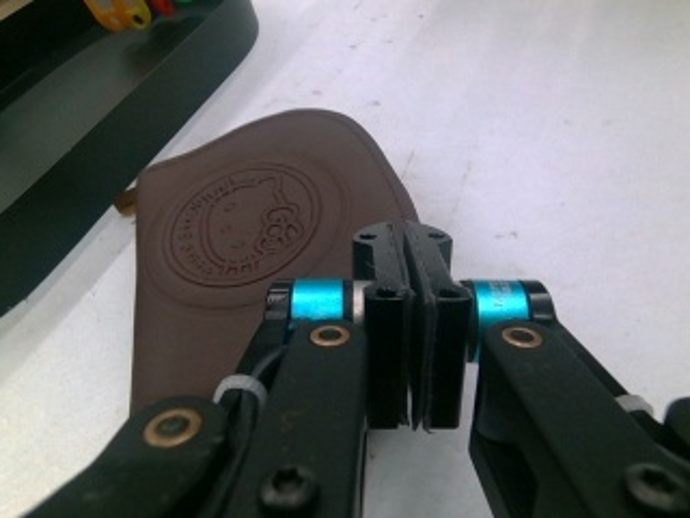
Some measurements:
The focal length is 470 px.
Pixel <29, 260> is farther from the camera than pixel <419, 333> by 0.094 metres.
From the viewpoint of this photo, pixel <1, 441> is 0.143 metres away.
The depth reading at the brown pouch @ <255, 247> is 0.126 metres.
